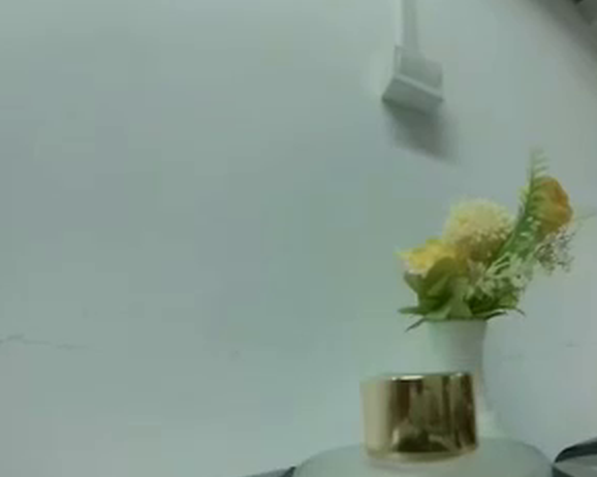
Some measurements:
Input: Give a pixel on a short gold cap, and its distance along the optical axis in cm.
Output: (418, 411), 6.0 cm
